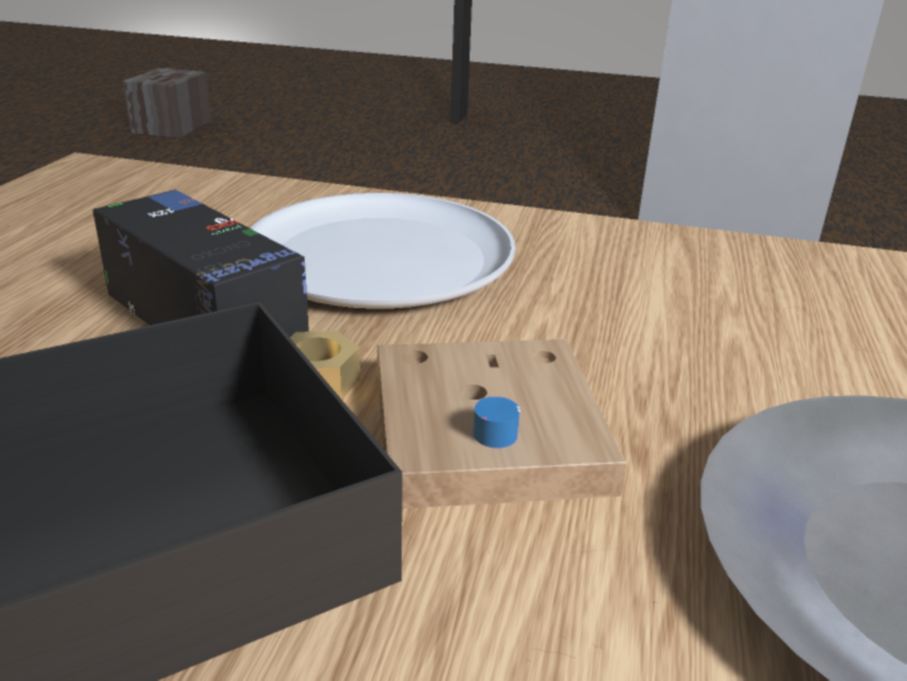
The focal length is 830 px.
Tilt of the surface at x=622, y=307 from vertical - 90 deg
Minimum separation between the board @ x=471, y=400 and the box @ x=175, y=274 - 5 centimetres
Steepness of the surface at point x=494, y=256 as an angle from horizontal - 20 deg
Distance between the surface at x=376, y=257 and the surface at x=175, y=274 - 17 centimetres
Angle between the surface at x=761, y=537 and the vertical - 66 deg
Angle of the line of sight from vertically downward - 60 deg
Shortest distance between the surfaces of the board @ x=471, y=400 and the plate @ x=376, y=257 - 6 centimetres
